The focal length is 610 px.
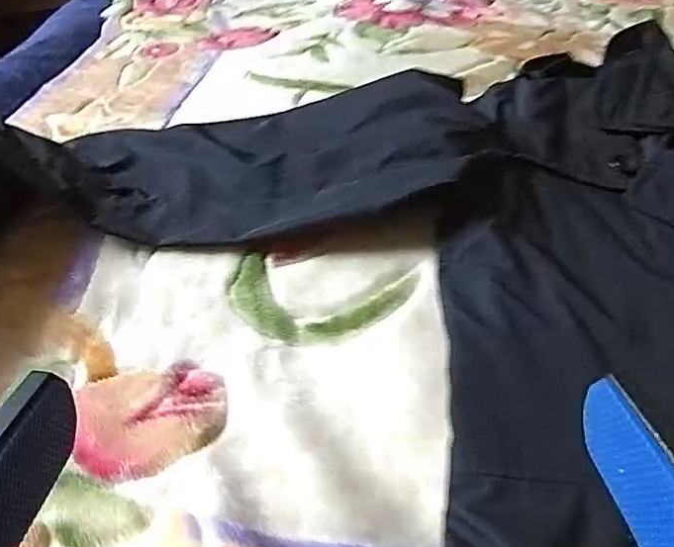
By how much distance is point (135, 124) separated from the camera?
46.7 cm

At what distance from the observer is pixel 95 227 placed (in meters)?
0.353

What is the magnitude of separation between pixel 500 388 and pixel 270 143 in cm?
21.9

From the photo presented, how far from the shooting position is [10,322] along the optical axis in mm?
302

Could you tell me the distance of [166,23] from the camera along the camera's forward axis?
648 mm

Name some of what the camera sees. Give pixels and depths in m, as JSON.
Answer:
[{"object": "floral cream blanket", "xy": [243, 435], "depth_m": 0.256}]

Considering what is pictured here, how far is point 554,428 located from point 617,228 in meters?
0.139

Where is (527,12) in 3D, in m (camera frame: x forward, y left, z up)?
(0.675, -0.236, 0.316)

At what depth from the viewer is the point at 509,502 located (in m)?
0.214

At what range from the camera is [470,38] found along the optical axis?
601 millimetres

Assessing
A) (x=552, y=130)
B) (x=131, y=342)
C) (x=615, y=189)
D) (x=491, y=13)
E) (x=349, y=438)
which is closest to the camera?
(x=349, y=438)

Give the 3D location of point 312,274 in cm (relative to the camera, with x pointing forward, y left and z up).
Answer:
(33.5, 1.4, -0.1)

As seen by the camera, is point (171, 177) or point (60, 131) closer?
point (171, 177)

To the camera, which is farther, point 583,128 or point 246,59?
point 246,59

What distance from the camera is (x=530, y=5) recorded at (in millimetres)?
703

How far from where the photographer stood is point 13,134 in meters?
0.331

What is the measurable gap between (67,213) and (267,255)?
0.143 metres

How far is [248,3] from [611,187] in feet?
1.716
